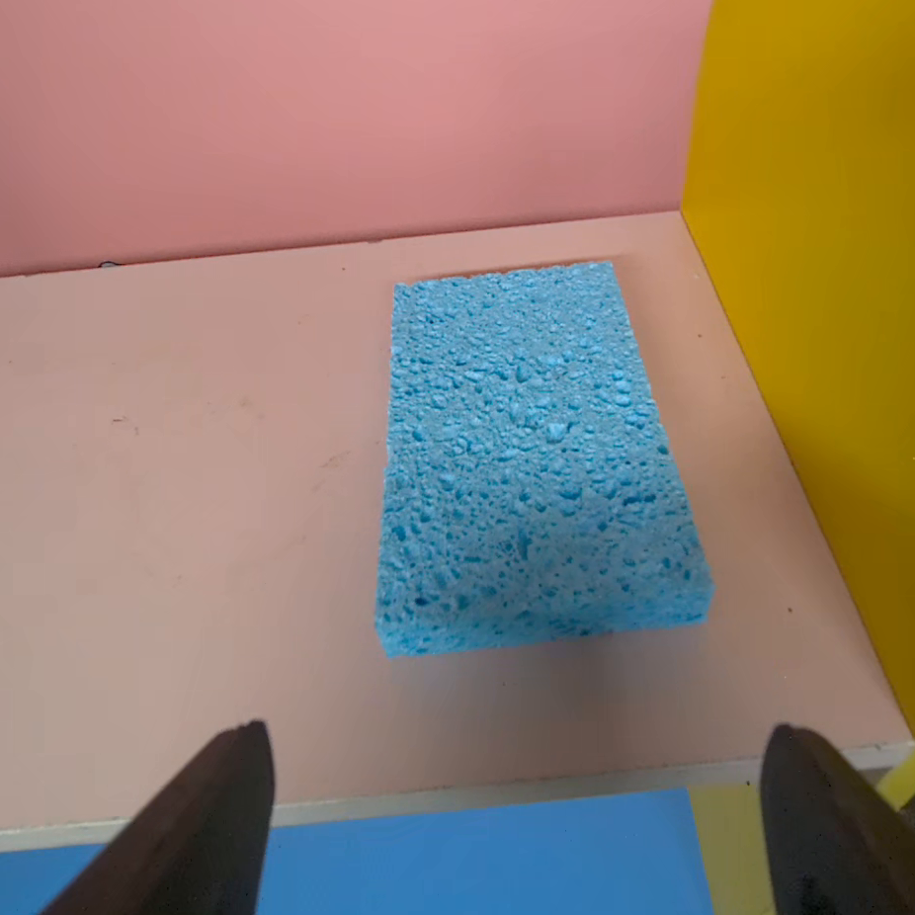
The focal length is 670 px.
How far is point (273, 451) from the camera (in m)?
0.202
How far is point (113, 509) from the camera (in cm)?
19.0
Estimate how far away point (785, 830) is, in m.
0.086
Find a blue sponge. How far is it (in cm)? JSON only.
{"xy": [535, 520], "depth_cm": 16.0}
